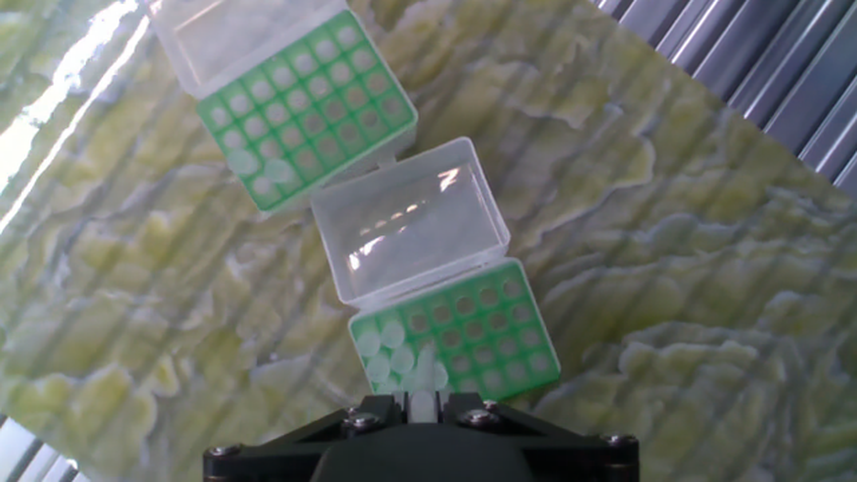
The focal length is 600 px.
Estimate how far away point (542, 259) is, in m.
0.534
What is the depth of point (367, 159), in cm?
41.8
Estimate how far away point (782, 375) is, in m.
0.538
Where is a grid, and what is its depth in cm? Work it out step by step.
Position in the image: (314, 109)
Opposite edges: (227, 164), (384, 64)
Span in pixels = √((384 - 227)² + (164 - 64)²) = 186 px
True span ≈ 12.2 cm
Distance from the camera = focal length × true span / span in pixels = 600 × 12.2 / 186 = 39.4 cm
